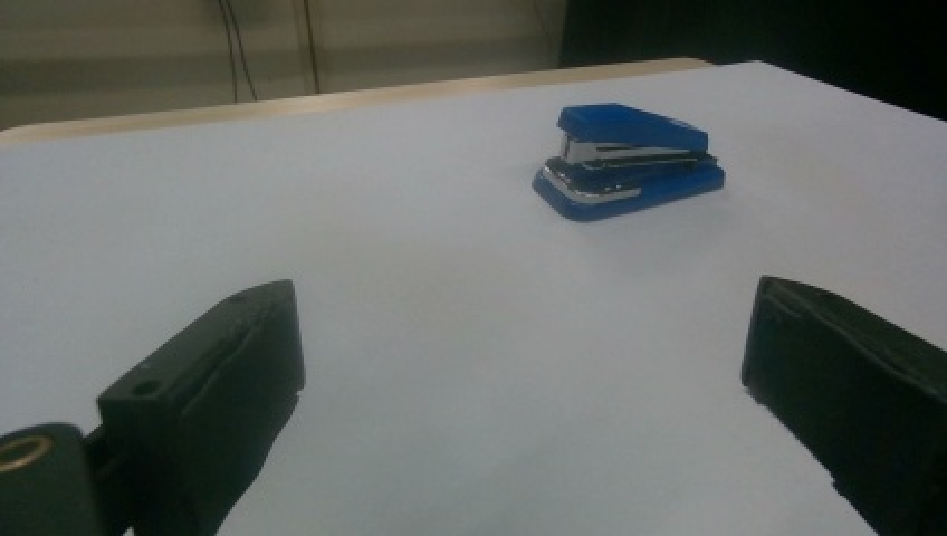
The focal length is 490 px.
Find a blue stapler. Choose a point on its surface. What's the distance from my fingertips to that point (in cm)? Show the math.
Where the fingertips would meet: pixel (515, 300), depth ≈ 11.4 cm
Blue stapler: pixel (633, 161), depth ≈ 30.6 cm
Forward = object depth − fingertip depth = 30.6 − 11.4 = 19.2 cm
Right of the fingertips ≈ 9.1 cm
Down from the fingertips ≈ -7.5 cm
Total distance = √(forward² + right² + down²) = √(19.2² + 9.1² + (-7.5)²) = 22.5 cm
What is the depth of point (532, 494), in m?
0.16
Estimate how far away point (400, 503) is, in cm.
15.6
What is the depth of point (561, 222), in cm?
29.3
